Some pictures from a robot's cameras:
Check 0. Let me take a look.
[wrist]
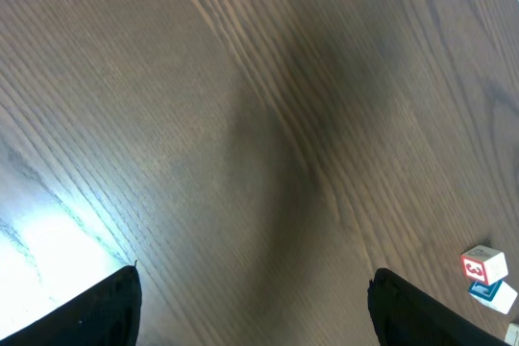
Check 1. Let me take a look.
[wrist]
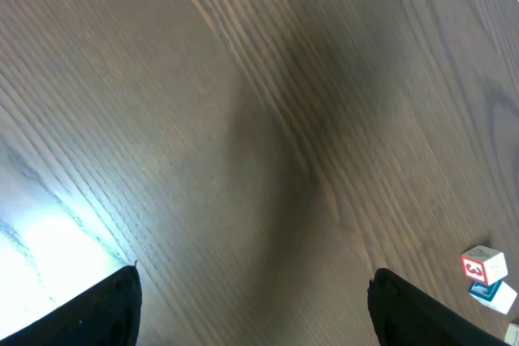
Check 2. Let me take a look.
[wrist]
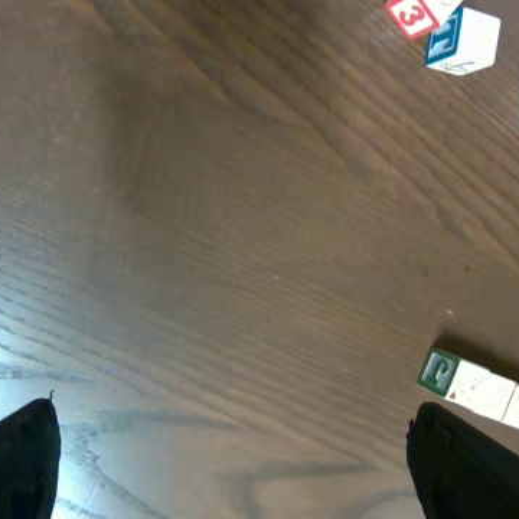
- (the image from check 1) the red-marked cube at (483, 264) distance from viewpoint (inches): 13.8
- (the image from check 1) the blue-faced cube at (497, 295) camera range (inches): 13.9
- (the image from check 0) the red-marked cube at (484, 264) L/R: right
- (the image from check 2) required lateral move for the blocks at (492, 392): right
